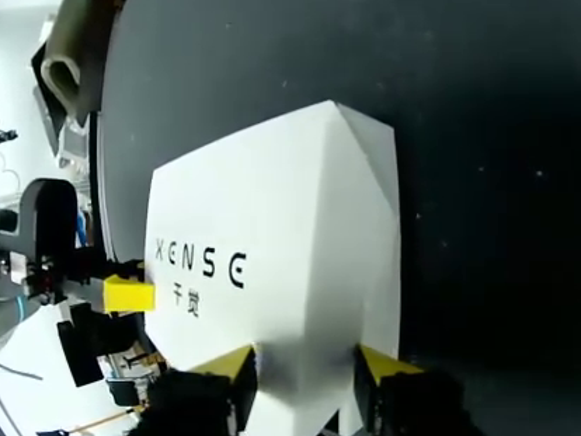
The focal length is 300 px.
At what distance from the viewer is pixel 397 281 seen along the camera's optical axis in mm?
122

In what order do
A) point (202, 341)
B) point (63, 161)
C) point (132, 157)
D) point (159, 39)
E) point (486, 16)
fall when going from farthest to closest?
point (63, 161) → point (132, 157) → point (159, 39) → point (202, 341) → point (486, 16)

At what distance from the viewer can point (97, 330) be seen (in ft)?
6.30

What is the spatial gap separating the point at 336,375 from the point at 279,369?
2.4 cm

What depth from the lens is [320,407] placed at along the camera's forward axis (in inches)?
4.17

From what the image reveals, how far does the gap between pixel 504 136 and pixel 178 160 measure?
189 mm

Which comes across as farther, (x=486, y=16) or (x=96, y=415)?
(x=96, y=415)

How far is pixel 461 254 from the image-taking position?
0.11m

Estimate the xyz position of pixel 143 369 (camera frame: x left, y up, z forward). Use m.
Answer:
(1.526, -1.524, 2.460)

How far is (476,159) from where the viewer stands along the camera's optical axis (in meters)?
0.10

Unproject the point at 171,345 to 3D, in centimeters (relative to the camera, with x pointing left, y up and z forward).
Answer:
(8.6, -9.0, 18.4)

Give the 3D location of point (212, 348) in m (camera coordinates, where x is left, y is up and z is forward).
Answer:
(0.039, -0.064, 0.133)

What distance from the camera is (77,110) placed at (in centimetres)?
133.0

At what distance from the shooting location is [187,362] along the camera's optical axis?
0.16 m

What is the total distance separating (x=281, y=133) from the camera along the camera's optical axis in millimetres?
115

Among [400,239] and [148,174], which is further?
[148,174]

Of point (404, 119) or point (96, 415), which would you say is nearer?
point (404, 119)

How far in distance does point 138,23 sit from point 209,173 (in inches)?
19.49

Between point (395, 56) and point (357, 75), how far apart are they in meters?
0.02

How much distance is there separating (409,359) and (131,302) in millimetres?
203

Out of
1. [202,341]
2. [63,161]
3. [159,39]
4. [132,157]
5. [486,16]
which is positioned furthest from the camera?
[63,161]

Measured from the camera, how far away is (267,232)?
11.3 centimetres

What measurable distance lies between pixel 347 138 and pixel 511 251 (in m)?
0.08
